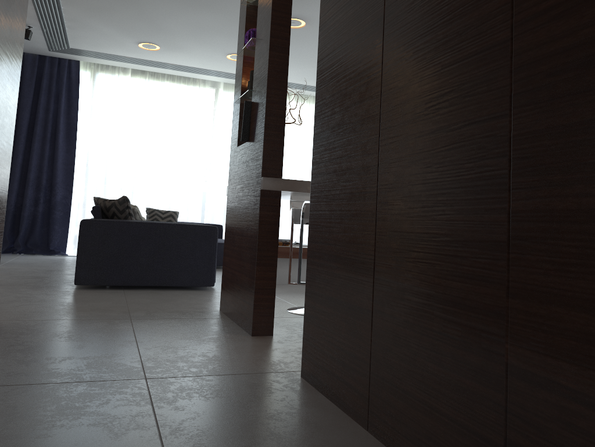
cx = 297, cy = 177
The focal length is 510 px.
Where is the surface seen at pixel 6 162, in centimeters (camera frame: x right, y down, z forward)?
(-132, -7, 232)

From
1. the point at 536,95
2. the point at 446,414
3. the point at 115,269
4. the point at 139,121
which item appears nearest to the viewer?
the point at 536,95

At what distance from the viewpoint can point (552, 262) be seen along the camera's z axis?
0.85m

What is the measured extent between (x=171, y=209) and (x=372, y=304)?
239 inches

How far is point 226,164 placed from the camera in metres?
7.47

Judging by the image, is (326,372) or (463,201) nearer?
(463,201)

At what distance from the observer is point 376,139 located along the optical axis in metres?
1.45

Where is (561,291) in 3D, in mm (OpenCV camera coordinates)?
(427, 184, 830)

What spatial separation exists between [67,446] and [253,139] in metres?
1.76

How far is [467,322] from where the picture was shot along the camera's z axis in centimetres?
103

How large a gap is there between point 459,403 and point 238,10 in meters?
4.48

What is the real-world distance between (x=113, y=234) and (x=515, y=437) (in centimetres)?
334

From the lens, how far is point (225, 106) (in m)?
7.50

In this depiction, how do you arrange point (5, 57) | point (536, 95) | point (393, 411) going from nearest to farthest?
1. point (536, 95)
2. point (393, 411)
3. point (5, 57)

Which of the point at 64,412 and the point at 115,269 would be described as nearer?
the point at 64,412

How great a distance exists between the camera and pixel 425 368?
3.77 feet

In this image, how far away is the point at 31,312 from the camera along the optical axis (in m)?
2.72

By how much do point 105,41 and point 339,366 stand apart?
17.9 ft

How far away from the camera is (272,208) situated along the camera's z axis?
2.52 metres

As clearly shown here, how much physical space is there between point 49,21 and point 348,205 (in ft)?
16.6

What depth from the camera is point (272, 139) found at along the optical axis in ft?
8.36

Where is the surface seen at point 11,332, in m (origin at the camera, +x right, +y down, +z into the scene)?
(-1.26, 0.68, 2.26)

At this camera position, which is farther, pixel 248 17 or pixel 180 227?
pixel 180 227
